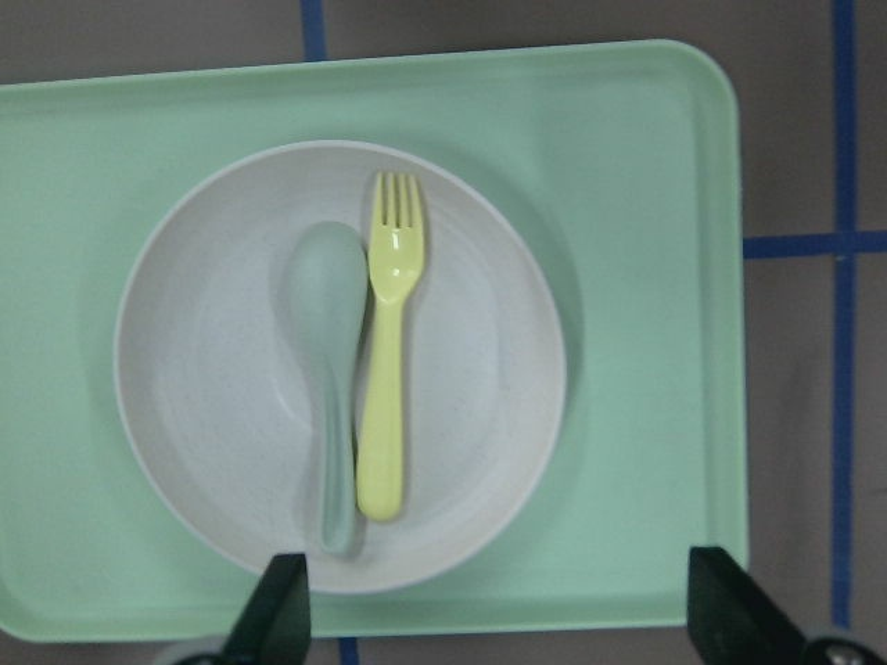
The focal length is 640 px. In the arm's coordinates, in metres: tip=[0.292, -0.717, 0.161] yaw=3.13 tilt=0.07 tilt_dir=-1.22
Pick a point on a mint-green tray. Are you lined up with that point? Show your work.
Mint-green tray: pixel (602, 146)
Spot straight below the gripper: (482, 443)
Gap right in the image ≈ 0.056 m
Gap up in the image ≈ 0.138 m
Image right, in the arm's axes = (cos(yaw), sin(yaw)) = (cos(3.13), sin(3.13)) = (-1.000, 0.012)
Image up, in the arm's axes = (-sin(yaw), cos(yaw)) = (-0.012, -1.000)
Move = gap right × image right + gap up × image up = 0.056 × (-1.000, 0.012) + 0.138 × (-0.012, -1.000) = (-0.058, -0.137) m
Goal = tip + move = (0.292, -0.717) + (-0.058, -0.137) = (0.234, -0.854) m
Length of the move = √((-0.058)² + (-0.137)²) = 0.149 m
Lined up (within 0.02 m)? 0.149 ≥ 0.02, so no
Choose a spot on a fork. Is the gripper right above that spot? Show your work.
Fork: pixel (395, 255)
Spot straight below the gripper: (482, 443)
Gap right in the image ≈ -0.038 m
Gap up in the image ≈ 0.090 m
Image right, in the arm's axes = (cos(yaw), sin(yaw)) = (cos(3.13), sin(3.13)) = (-1.000, 0.012)
Image up, in the arm's axes = (-sin(yaw), cos(yaw)) = (-0.012, -1.000)
Move = gap right × image right + gap up × image up = -0.038 × (-1.000, 0.012) + 0.090 × (-0.012, -1.000) = (0.037, -0.090) m
Goal = tip + move = (0.292, -0.717) + (0.037, -0.090) = (0.329, -0.807) m
Length of the move = √(0.037² + (-0.090)²) = 0.097 m
Lined up (within 0.02 m)? 0.097 ≥ 0.02, so no
